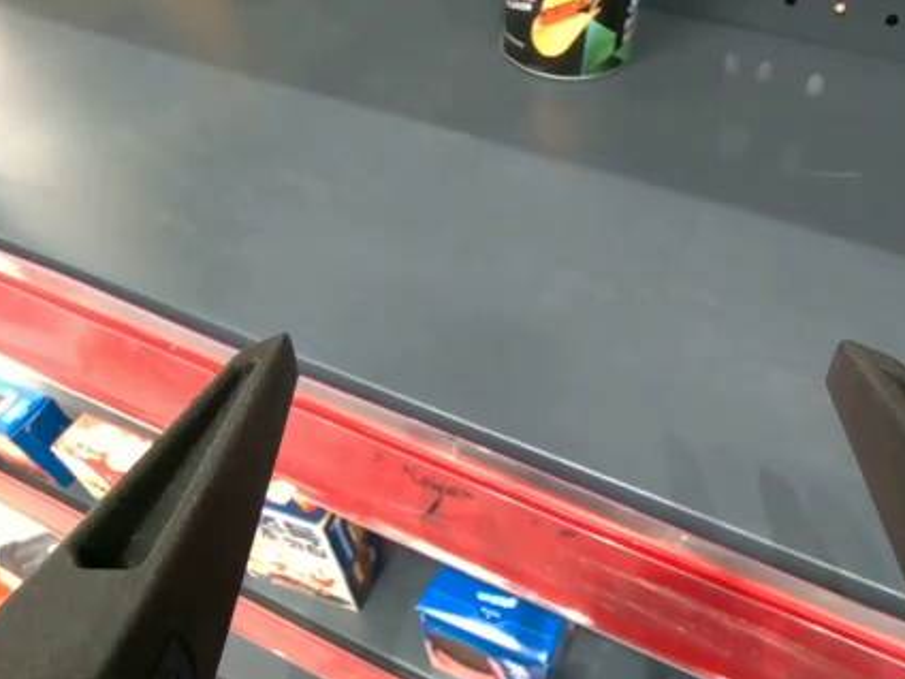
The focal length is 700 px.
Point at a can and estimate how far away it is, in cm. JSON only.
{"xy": [566, 37], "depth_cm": 32.7}
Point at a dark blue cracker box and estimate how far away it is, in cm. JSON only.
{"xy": [494, 637], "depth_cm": 42.5}
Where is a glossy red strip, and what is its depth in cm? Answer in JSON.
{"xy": [645, 583], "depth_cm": 21.4}
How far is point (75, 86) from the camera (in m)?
0.32
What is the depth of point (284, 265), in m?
0.26
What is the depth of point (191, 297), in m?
0.25
